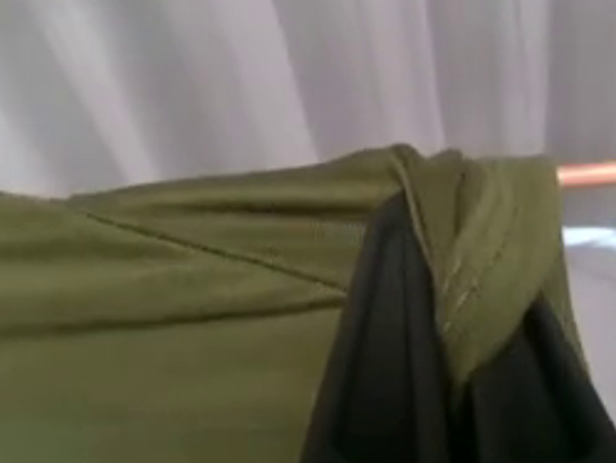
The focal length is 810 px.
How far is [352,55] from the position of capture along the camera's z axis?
1.20m

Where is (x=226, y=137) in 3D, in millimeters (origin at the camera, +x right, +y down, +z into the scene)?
(-122, -145, 1257)

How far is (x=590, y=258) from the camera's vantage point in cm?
158.0

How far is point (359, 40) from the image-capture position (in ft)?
3.88

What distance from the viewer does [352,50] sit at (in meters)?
1.19

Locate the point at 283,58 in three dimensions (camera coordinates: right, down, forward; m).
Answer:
(-0.032, -0.250, 1.167)

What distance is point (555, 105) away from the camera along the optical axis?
4.322 ft

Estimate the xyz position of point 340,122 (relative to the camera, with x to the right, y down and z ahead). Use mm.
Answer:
(55, -171, 1267)

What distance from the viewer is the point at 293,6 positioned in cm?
111.7

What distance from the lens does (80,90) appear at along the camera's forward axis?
115.2cm

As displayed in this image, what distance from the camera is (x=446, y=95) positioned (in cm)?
125.9

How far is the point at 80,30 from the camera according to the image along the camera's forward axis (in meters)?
1.08
